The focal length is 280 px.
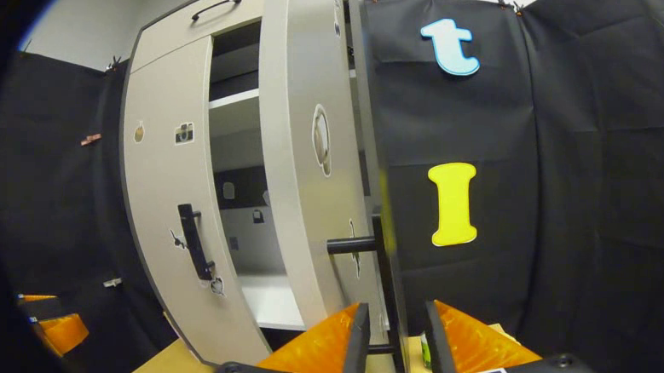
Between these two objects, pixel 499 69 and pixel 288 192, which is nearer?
pixel 288 192

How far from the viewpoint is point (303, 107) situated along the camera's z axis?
0.444ft

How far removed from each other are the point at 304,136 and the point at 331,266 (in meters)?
0.080

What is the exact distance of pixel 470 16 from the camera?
25.98 inches

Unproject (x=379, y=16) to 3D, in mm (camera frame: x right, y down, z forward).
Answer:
(123, -633, 727)

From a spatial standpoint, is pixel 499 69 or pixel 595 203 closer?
pixel 595 203

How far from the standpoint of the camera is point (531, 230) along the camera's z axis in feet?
2.257

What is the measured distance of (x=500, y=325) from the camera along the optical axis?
2.426ft

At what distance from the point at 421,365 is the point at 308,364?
0.706m

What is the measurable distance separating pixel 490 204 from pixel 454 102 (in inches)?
14.49

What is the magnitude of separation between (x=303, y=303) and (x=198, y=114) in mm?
374

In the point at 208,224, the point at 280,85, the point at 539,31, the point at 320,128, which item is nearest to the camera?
the point at 280,85

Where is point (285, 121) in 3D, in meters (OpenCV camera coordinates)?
(-0.021, -0.031, 0.114)

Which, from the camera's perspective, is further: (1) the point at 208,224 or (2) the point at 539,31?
(2) the point at 539,31

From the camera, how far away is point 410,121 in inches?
28.99

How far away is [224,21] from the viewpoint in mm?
364

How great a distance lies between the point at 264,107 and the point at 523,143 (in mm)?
826

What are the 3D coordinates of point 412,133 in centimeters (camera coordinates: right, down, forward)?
(22.5, -17.3, 73.9)

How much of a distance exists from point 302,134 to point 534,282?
3.195 feet

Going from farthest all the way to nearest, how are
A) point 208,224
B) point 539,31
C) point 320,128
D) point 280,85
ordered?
point 539,31, point 208,224, point 320,128, point 280,85

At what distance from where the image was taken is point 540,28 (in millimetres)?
545

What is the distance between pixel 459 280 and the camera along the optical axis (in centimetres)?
76.1

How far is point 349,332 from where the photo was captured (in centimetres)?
10.6
